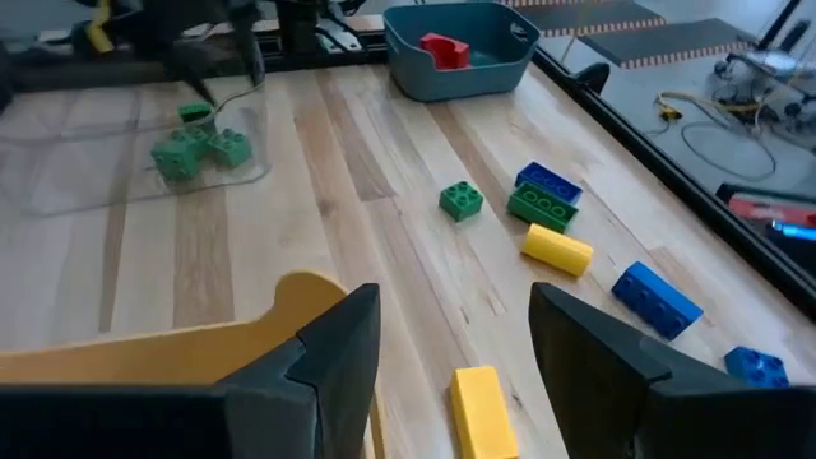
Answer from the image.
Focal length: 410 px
The blue block at [650, 297]: how wide? Tell me briefly.
roughly 0.037 m

How wide is the green brick at [460, 198], for grasping purposes? Tell me briefly.
0.037 m or so.

The yellow cylinder at [551, 247] from the yellow block at [480, 412], distance? Answer in a sentence.
They're about 0.175 m apart.

distance from camera to the blue block at [650, 297]? Tell me briefly.
0.349 m, roughly.

